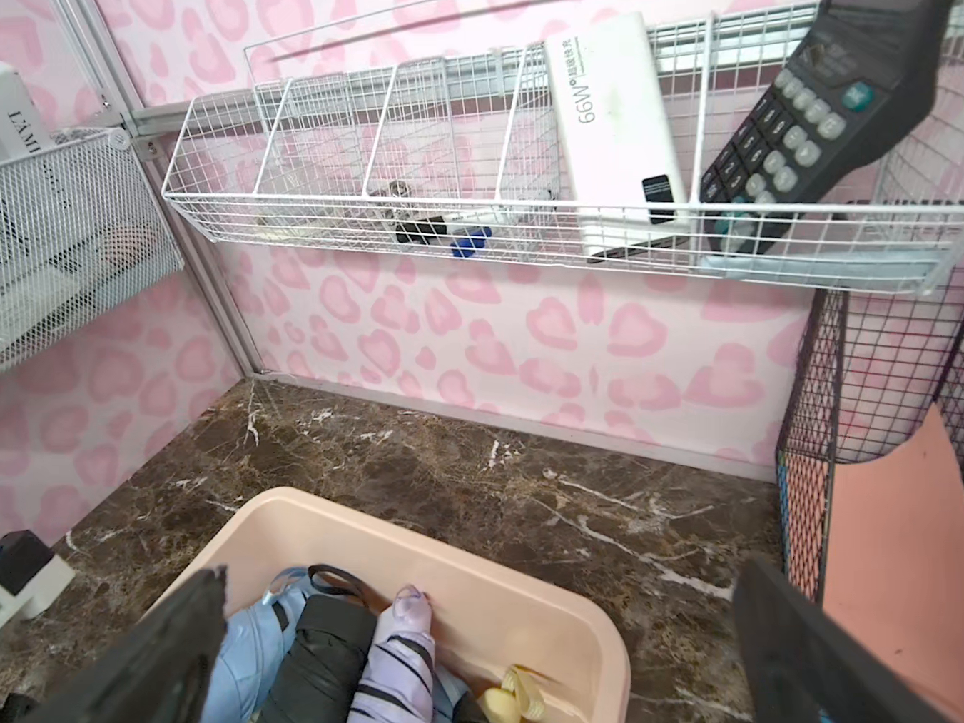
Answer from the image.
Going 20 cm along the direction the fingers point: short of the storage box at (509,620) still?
no
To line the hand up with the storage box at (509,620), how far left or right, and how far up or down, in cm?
right by 2.9 cm, down by 20.5 cm
